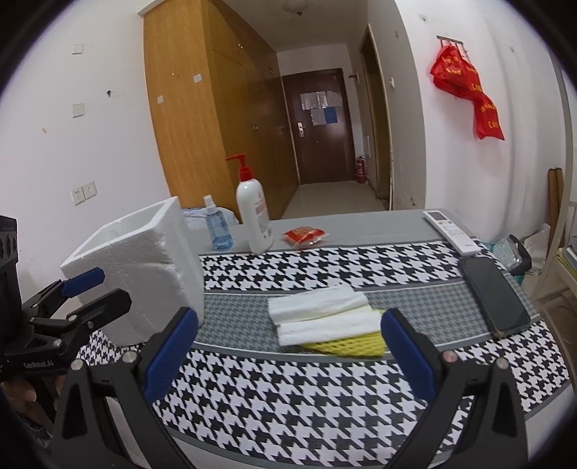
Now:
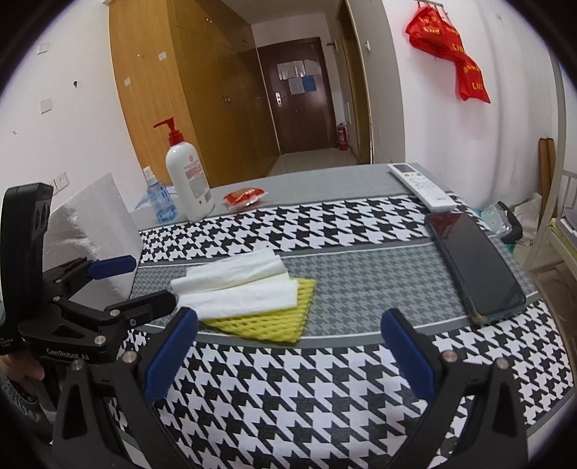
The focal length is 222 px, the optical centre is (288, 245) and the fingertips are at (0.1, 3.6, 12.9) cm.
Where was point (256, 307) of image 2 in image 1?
[353, 331]
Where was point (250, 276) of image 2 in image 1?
[341, 308]
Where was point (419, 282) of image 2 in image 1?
[458, 311]
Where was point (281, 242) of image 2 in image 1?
[350, 279]
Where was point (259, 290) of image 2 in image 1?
[353, 319]
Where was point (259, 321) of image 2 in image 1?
[355, 342]
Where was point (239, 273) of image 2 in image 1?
[333, 305]
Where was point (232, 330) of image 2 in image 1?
[331, 350]
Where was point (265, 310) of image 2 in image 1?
[360, 334]
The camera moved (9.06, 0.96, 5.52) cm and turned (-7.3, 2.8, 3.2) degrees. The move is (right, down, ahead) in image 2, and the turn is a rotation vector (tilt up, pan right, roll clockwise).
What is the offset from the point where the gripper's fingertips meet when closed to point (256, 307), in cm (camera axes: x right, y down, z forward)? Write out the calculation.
In image 1: (353, 331)
Lens distortion: too large to triangulate
Estimated depth ≈ 18.1 cm
Right of the camera ≈ -2.7 cm
Down from the camera ≈ 5.2 cm
Offset = (right, down, depth) - fingertips = (-2.7, 5.2, 18.1) - (0.1, 3.6, 12.9) = (-2.8, 1.6, 5.2) cm
Would the fingertips close on that exact spot? no
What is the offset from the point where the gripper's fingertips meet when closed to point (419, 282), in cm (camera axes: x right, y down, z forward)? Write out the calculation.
In image 1: (458, 311)
Lens distortion: too large to triangulate
Estimated depth ≈ 18.4 cm
Right of the camera ≈ 12.6 cm
Down from the camera ≈ 3.6 cm
Offset = (right, down, depth) - fingertips = (12.6, 3.6, 18.4) - (0.1, 3.6, 12.9) = (12.5, 0.0, 5.5) cm
Would the fingertips close on that exact spot? no
